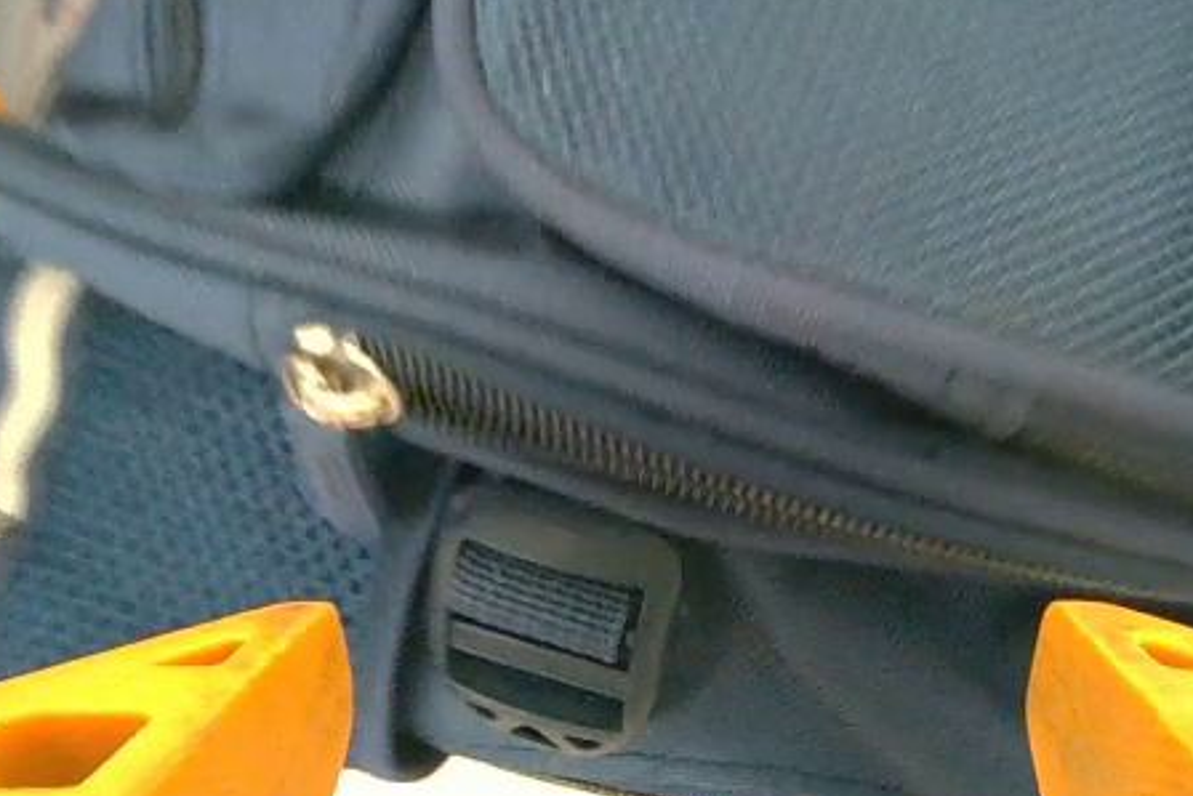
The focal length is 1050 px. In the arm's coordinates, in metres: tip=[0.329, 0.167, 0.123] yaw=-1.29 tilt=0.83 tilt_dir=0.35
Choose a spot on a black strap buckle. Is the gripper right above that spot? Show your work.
Black strap buckle: pixel (544, 629)
Where the gripper would land: (724, 658)
Gap right in the image ~ -0.023 m
Gap up in the image ~ 0.003 m
Image right, in the arm's axes = (cos(yaw), sin(yaw)) = (cos(-1.29), sin(-1.29)) = (0.277, -0.961)
Image up, in the arm's axes = (-sin(yaw), cos(yaw)) = (0.961, 0.277)
Move = gap right * image right + gap up * image up = -0.023 * (0.277, -0.961) + 0.003 * (0.961, 0.277) = (-0.003, 0.023) m
New position = tip + move = (0.329, 0.167) + (-0.003, 0.023) = (0.326, 0.190) m
Distance to move = sqrt((-0.003)**2 + 0.023**2) = 0.023 m
Lined up (within 0.02 m)? 0.023 >= 0.02, so no
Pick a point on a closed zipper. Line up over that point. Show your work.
Closed zipper: pixel (331, 376)
Where the gripper would land: (724, 658)
Gap right in the image ~ -0.042 m
Gap up in the image ~ 0.030 m
Image right, in the arm's axes = (cos(yaw), sin(yaw)) = (cos(-1.29), sin(-1.29)) = (0.277, -0.961)
Image up, in the arm's axes = (-sin(yaw), cos(yaw)) = (0.961, 0.277)
Move = gap right * image right + gap up * image up = -0.042 * (0.277, -0.961) + 0.030 * (0.961, 0.277) = (0.017, 0.049) m
New position = tip + move = (0.329, 0.167) + (0.017, 0.049) = (0.346, 0.216) m
Distance to move = sqrt(0.017**2 + 0.049**2) = 0.052 m
Already lined up (within 0.02 m)? 0.052 >= 0.02, so no
